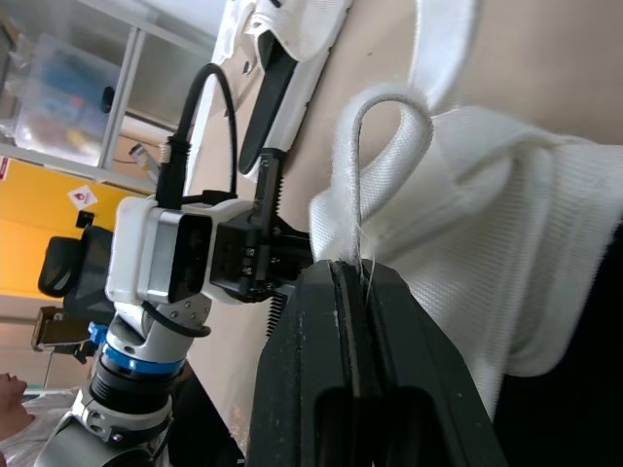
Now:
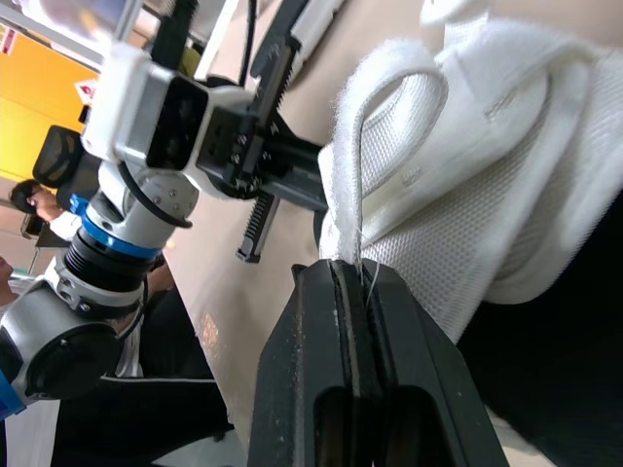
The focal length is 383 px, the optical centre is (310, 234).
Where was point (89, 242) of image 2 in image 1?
[113, 369]
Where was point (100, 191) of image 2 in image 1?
[117, 314]
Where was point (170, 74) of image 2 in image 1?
[178, 214]
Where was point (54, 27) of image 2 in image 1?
[45, 151]
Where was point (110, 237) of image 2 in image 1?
[133, 360]
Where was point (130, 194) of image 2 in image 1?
[148, 315]
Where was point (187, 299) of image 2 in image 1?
[215, 399]
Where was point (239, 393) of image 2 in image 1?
out of view
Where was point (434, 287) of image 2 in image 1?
hidden
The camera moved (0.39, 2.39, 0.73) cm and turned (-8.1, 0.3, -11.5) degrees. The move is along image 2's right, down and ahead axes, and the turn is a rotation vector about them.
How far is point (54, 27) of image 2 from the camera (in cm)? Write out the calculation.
Match in image 1: (45, 151)
Lens distortion: small
Corrected for the turn = (45, 151) rotated by (8.1, -0.3, 11.5) degrees = (57, 37)
Parallax in y = 37 - 27 = 10 px
Pixels from centre = 37 - 234 = -197 px
Depth = (focal length * move down - pixels from centre * move ahead) / parallax = (383 * 2.39 - (-197) * 0.73) / 10 = (915.37 - (-143.81)) / 10 = 1059.18 / 10 = 105.9 cm
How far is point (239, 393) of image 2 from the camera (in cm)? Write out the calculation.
Match in image 1: out of view, so can't triangulate
Estimated depth: about 27.7 cm
